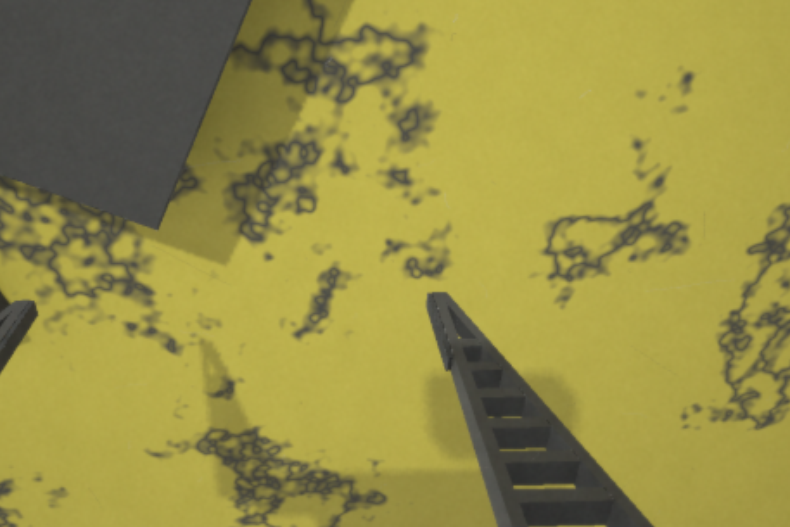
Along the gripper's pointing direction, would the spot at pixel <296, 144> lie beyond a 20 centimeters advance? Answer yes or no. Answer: No
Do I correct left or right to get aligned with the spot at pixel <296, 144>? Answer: Right
